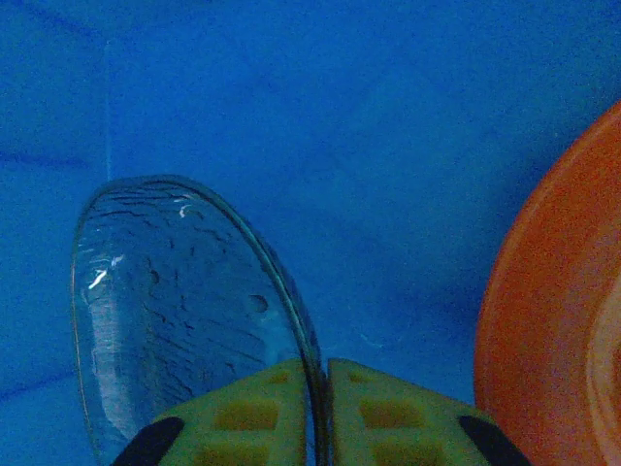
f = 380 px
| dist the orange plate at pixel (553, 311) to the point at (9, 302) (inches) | 7 |
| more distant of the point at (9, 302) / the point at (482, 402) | point at (9, 302) |
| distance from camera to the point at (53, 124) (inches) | 6 |
